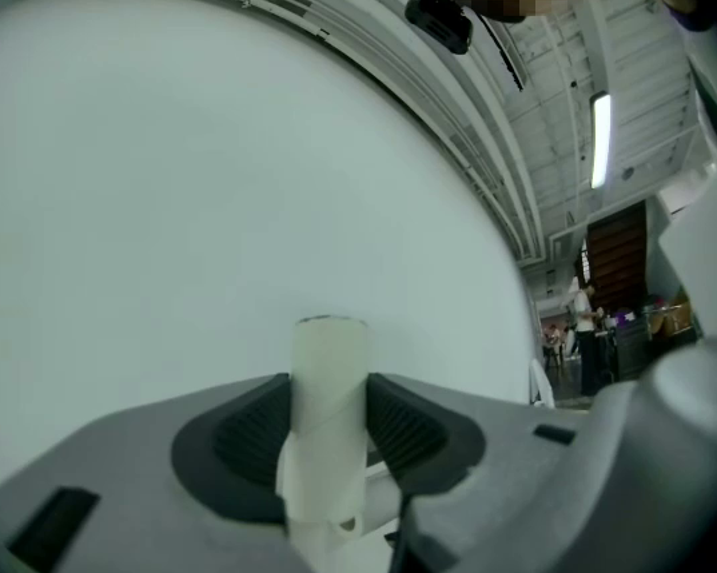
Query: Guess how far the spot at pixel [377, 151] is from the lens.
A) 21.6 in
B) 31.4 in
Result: A
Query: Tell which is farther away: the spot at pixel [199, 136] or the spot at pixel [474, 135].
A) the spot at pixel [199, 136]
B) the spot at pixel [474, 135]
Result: B
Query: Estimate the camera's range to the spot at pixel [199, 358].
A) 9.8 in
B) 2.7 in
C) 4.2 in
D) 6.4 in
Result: D
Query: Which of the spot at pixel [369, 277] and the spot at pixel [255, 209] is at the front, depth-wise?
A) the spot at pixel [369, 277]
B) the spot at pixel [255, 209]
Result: B
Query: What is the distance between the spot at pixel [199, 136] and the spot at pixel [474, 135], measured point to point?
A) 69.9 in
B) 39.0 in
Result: A
